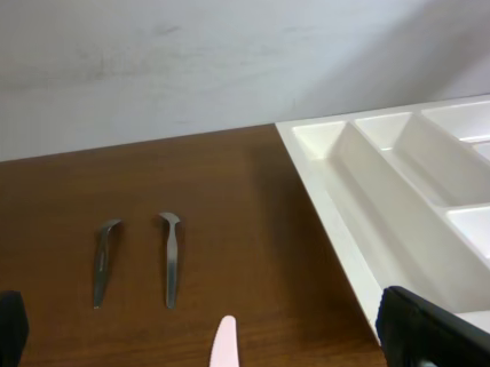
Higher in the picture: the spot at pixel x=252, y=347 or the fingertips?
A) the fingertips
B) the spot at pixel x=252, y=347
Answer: A)
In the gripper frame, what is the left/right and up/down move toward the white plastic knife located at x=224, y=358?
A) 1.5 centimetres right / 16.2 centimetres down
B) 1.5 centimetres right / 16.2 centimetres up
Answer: A)
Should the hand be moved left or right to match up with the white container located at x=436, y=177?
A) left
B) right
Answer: B)
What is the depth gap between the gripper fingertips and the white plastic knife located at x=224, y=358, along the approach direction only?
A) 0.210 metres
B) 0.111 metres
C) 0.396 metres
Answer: B)
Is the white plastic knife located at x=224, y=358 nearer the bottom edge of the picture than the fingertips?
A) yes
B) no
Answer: A)
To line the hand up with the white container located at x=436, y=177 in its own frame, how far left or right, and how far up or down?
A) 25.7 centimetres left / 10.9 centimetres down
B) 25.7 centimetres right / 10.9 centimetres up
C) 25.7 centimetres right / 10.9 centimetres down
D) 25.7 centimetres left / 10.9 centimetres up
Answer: C)
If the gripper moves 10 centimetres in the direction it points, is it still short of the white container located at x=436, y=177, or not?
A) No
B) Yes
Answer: B)
